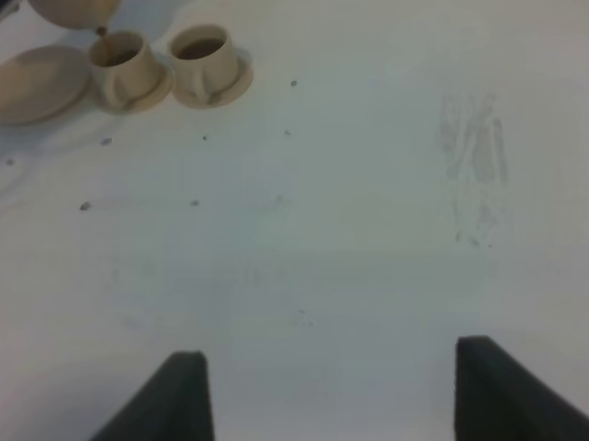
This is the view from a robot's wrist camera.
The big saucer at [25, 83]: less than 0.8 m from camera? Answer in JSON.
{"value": true}
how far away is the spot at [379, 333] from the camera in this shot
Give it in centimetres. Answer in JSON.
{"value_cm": 38.2}
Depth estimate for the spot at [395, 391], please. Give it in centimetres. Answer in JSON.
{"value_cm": 35.8}
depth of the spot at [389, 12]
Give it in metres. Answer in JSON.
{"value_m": 0.587}
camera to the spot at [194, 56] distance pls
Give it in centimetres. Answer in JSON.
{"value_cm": 54.4}
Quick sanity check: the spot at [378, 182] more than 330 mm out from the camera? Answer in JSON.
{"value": true}
